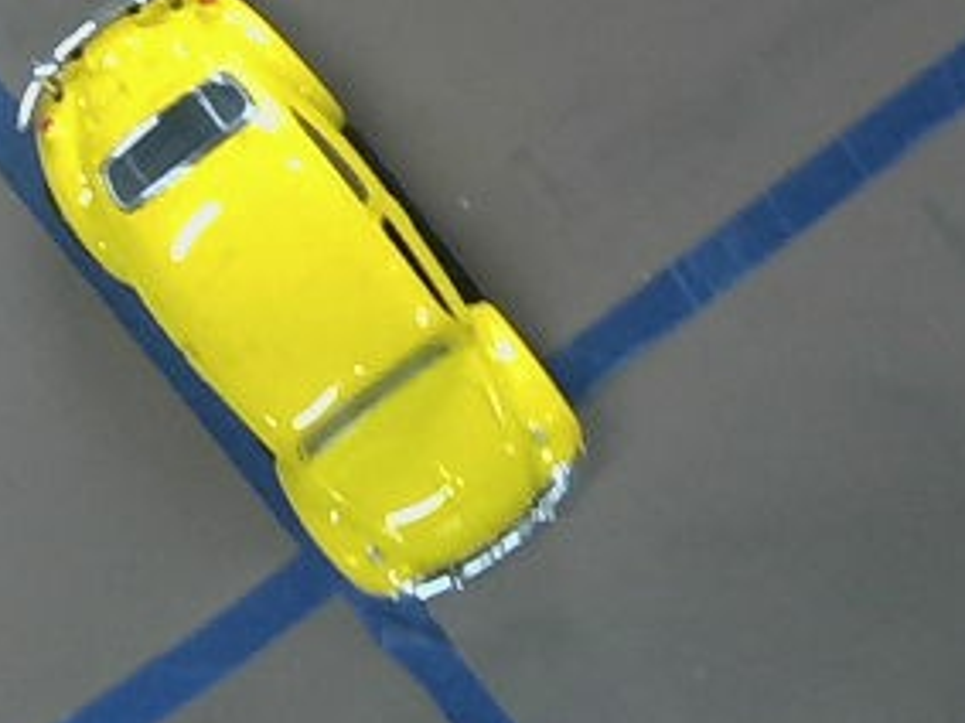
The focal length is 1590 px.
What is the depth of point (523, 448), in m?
0.26
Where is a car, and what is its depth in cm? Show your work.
Pixel: (206, 165)
Endpoints: (90, 20), (507, 552)
Span in the image = √((507 - 90)² + (552 - 20)²) = 676 px
Real span ≈ 11.2 cm
Depth = focal length × real span / span in the image = 1590 × 11.2 / 676 = 26.3 cm
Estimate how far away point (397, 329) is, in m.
0.25
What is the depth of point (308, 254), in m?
0.24
